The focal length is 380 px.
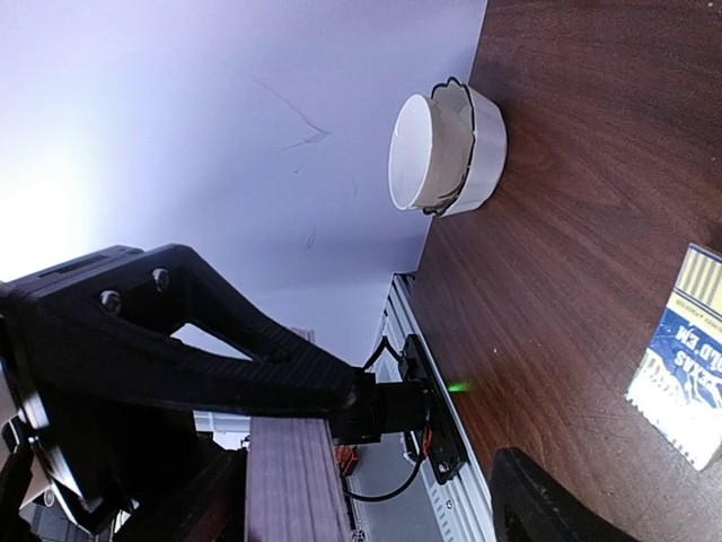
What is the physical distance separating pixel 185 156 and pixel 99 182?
0.453ft

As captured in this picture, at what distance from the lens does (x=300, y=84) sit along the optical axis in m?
0.417

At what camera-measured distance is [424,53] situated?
0.412 m

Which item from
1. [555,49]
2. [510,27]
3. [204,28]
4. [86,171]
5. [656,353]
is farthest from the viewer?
[86,171]

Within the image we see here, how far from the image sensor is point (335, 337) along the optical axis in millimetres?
663

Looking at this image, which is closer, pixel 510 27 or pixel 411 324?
pixel 510 27

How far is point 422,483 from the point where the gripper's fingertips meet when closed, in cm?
42.6

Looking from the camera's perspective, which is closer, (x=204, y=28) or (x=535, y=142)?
(x=535, y=142)

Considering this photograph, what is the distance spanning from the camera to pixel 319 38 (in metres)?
0.388

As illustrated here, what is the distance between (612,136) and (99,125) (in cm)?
54.6

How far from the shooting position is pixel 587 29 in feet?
0.695

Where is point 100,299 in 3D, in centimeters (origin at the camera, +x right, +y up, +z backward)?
(-6.5, -0.8, -7.8)

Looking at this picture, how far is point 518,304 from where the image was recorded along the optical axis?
0.999 ft

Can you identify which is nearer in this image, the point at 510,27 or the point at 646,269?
the point at 646,269

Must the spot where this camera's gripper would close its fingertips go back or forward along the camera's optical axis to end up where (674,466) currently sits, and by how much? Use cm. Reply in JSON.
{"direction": "forward", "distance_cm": 5.0}

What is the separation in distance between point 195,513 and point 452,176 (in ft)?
1.020

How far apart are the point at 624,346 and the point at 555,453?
0.335 ft

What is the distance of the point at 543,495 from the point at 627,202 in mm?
200

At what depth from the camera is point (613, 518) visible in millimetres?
173

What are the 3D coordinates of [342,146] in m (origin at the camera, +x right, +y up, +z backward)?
(-0.031, 0.156, -0.472)

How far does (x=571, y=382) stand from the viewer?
23.6cm

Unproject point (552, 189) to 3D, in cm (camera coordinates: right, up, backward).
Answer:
(14.2, 6.1, -26.7)

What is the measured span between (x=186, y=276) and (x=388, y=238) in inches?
18.31

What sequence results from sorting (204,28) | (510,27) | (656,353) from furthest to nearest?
(204,28), (510,27), (656,353)

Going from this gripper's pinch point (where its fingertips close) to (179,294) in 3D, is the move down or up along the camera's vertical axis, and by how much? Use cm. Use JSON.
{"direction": "up", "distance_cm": 4.6}

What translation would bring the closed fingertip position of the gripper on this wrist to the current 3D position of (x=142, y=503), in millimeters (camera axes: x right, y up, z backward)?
(-85, -32, -15)

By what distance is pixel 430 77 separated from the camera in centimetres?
43.1
